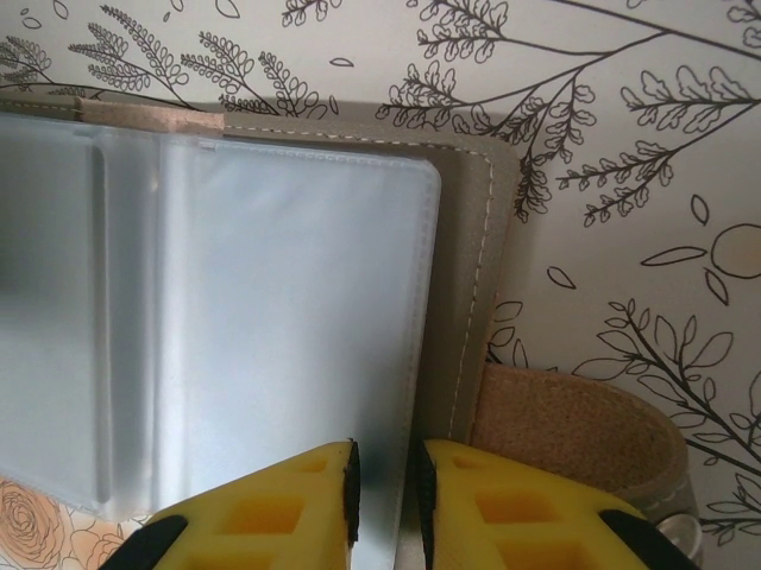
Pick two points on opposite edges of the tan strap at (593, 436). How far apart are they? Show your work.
True span: about 3.8 cm
Edge pixels: (480, 390), (688, 476)
Apparent span = sqrt((688 - 480)^2 + (476 - 390)^2) = 225 px
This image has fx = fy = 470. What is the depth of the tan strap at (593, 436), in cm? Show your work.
Depth = focal length * true span / apparent span = 470 * 3.8 / 225 = 7.9 cm
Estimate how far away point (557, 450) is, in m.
0.09
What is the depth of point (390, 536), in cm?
9.4
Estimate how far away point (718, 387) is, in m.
0.08
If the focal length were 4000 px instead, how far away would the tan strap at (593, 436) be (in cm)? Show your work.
Depth = focal length * true span / apparent span = 4000 * 3.8 / 225 = 67.6 cm
